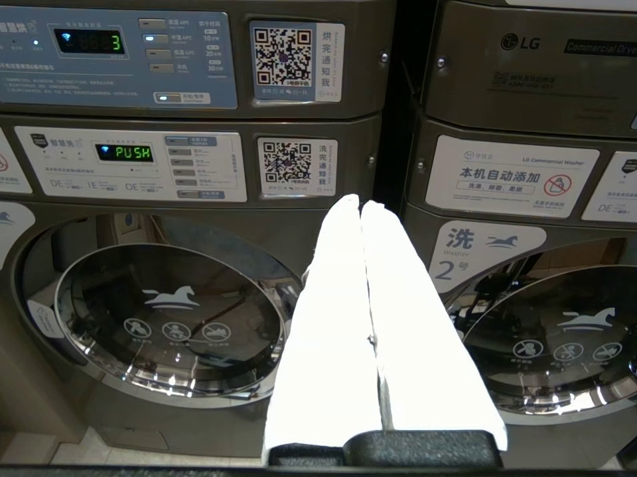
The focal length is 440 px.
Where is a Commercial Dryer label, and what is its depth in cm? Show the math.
Pixel: (497, 177)
Edge pixels: (431, 171), (583, 185)
Apparent span = √((583 − 431)² + (185 − 171)²) = 153 px
Real span ≈ 19.4 cm
Depth = focal length × real span ÷ apparent span = 440 × 19.4 ÷ 153 = 55.8 cm
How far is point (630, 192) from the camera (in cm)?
55.3
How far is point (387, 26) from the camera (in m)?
0.475
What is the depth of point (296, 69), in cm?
48.4
